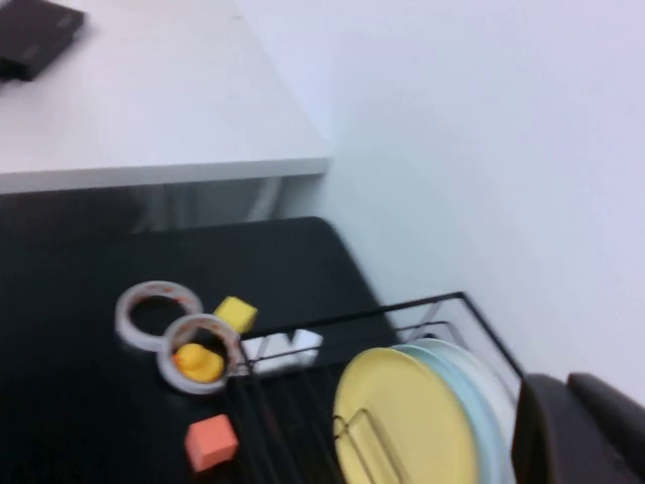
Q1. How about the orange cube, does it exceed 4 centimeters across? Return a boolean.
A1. True

